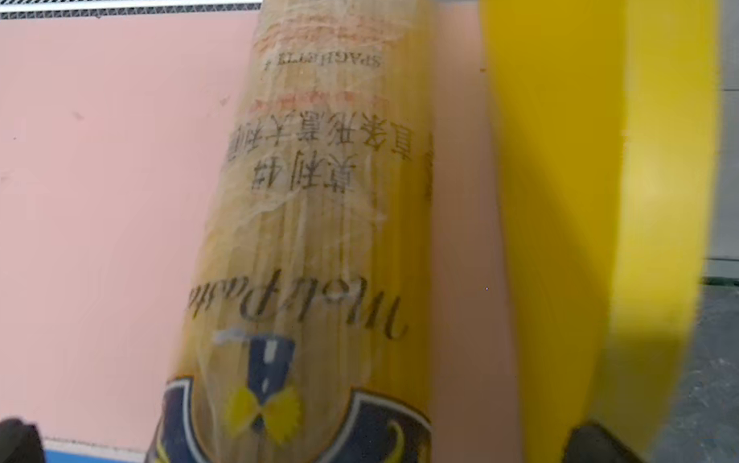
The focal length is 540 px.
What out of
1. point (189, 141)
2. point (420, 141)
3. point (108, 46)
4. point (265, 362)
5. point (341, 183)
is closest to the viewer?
point (265, 362)

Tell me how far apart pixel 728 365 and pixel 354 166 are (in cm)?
56.4

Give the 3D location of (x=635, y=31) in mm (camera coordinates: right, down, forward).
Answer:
(36, -26, 76)

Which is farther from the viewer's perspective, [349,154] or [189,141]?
[189,141]

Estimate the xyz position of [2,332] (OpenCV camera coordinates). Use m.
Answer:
(-0.127, 0.032, 0.178)

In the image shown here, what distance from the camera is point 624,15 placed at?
0.253 feet

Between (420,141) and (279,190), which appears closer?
(279,190)

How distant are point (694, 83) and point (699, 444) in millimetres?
573

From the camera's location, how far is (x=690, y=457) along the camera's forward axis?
553mm

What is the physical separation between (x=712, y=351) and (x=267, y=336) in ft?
1.925

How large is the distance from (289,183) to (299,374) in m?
0.053

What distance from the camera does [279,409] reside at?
12.8 cm

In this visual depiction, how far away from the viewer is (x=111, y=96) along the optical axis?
0.234 meters

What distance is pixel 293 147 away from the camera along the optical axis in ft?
0.549

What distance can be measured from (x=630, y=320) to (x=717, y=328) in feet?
1.992

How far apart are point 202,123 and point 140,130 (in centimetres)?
2.8

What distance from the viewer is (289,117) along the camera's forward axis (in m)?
0.175

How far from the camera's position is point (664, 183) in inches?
3.13

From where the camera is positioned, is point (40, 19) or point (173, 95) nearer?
point (173, 95)

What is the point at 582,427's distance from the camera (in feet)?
0.342

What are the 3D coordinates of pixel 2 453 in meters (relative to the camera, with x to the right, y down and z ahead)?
(-0.054, 0.030, 0.078)

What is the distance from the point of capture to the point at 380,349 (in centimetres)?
13.8

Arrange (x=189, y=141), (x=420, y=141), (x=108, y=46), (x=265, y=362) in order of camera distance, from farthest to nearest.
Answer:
1. (x=108, y=46)
2. (x=189, y=141)
3. (x=420, y=141)
4. (x=265, y=362)
